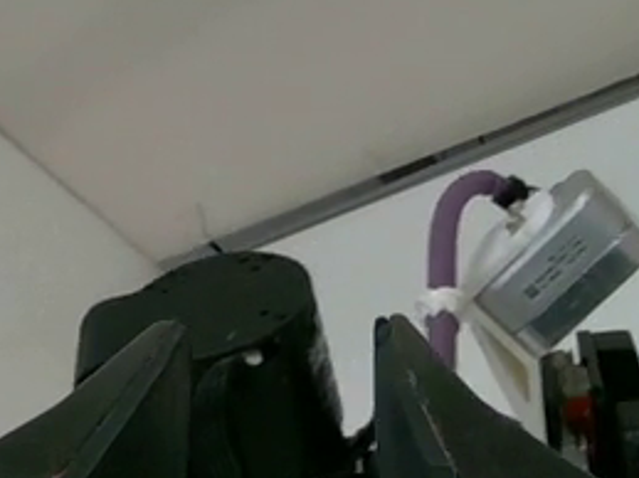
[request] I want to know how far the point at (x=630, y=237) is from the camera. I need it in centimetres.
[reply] It's about 25.8 centimetres away.
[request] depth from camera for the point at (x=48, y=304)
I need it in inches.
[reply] Its depth is about 40.8 inches.
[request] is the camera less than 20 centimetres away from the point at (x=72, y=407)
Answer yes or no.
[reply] yes
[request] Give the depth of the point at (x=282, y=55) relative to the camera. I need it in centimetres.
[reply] Maybe 85.5 centimetres.
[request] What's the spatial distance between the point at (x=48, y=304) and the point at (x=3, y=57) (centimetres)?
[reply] About 26.1 centimetres.
